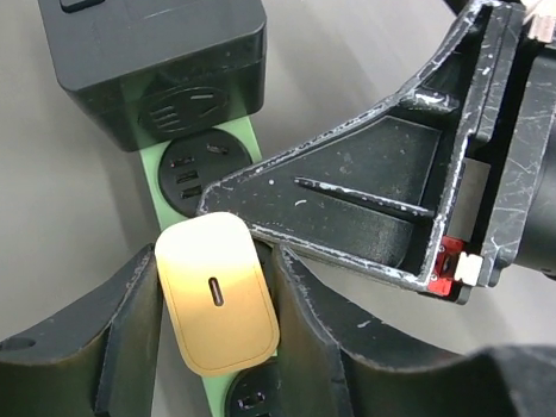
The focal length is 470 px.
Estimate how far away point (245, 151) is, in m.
0.184
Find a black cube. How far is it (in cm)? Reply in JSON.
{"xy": [143, 6], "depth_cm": 13.3}
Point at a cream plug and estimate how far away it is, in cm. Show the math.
Position in the image: (218, 316)
Edge pixels: (193, 219), (239, 371)
Size in the image = sqrt((239 - 193)^2 + (371 - 219)^2) = 159 px
Real size: about 4.2 cm
Depth = focal length * real size / size in the image = 470 * 4.2 / 159 = 12.4 cm
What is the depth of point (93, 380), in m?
0.068
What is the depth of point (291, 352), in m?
0.108
